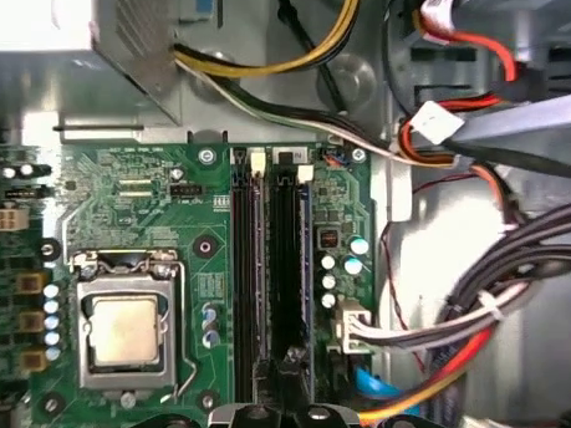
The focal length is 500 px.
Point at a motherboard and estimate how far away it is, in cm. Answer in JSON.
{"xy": [57, 295], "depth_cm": 23.1}
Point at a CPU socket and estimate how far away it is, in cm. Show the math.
Location: (127, 297)
Edges: (128, 251), (128, 388)
Size in pixels = 388 - 251 = 137 px
Real size ≈ 6.4 cm
Distance from the camera = focal length * real size / size in pixels = 500 * 6.4 / 137 = 23.4 cm
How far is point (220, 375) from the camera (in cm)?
23.7
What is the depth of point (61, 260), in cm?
23.4
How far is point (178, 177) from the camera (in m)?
0.234
